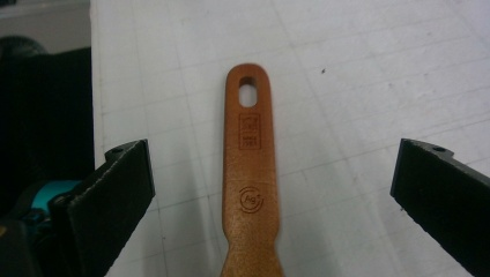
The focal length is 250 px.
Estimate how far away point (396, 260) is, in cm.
10.8
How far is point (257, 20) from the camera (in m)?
0.17
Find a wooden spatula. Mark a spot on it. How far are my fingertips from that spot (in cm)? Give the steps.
Where the fingertips would meet: at (264, 152), depth ≈ 11.2 cm
Wooden spatula: at (251, 209), depth ≈ 10.9 cm
Forward = object depth − fingertip depth = 10.9 − 11.2 = -0.3 cm
Right of the fingertips ≈ -0.6 cm
Down from the fingertips ≈ 2.4 cm
Total distance = √(forward² + right² + down²) = √((-0.3)² + (-0.6)² + 2.4²) = 2.5 cm
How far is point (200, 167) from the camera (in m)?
0.12
